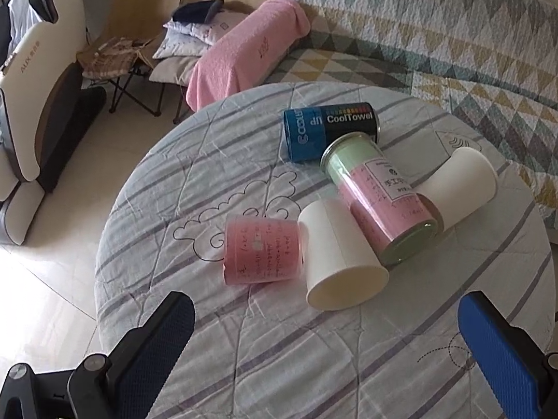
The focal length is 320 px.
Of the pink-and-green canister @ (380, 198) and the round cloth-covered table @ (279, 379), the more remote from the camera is the pink-and-green canister.
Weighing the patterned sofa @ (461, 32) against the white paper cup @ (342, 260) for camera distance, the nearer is the white paper cup.
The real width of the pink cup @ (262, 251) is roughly 0.067m.
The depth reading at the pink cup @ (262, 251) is 0.271m.
